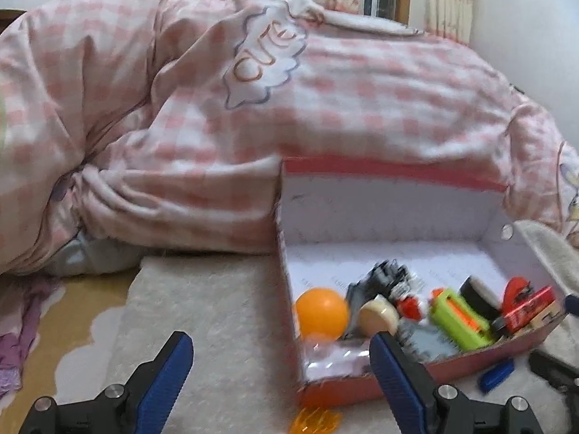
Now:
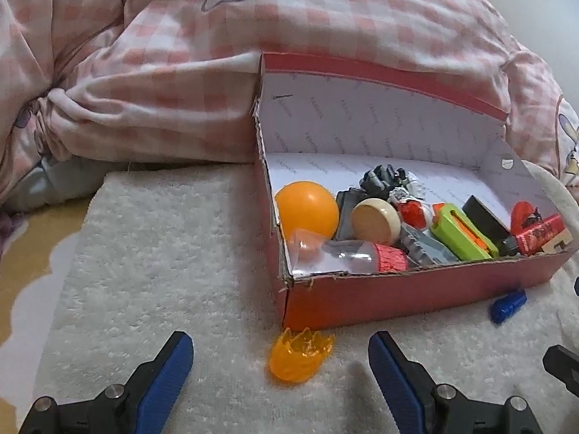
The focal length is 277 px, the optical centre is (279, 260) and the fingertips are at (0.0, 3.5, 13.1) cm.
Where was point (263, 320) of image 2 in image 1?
[284, 400]
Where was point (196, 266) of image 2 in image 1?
[228, 354]
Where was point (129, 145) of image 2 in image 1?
[164, 236]
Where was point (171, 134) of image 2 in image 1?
[202, 230]
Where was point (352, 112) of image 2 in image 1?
[363, 204]
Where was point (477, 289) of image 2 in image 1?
[466, 368]
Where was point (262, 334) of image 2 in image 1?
[284, 412]
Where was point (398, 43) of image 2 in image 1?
[404, 138]
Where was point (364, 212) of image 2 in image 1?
[368, 315]
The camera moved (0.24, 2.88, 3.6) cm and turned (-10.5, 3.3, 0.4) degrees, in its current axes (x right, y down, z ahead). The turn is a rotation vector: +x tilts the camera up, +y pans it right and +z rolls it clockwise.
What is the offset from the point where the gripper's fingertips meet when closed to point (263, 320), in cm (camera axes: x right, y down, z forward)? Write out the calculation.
Match in image 1: (284, 400)
Lens distortion: too large to triangulate
Depth by eye ≈ 13.9 cm
Right of the camera = (x − centre x) × depth ÷ focal length = (263 − 279) × 13.9 ÷ 277 = -0.8 cm
Down from the camera = (y − centre y) × depth ÷ focal length = (320 − 260) × 13.9 ÷ 277 = 3.0 cm
From the fingertips = (right, down, depth) − fingertips = (-0.8, 3.0, 13.9) − (0.0, 3.5, 13.1) = (-0.8, -0.5, 0.8) cm
Would the fingertips close on that exact spot? maybe
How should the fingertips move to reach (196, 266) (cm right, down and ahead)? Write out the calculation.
Match in image 1: (228, 354)
Lens distortion: too large to triangulate
Depth by eye ≈ 15.8 cm
Right of the camera ≈ -4.9 cm
Down from the camera ≈ 0.4 cm
From the fingertips = (right, down, depth) − fingertips = (-4.9, 0.4, 15.8) − (0.0, 3.5, 13.1) = (-4.9, -3.1, 2.7) cm
Would the fingertips close on that exact spot? no
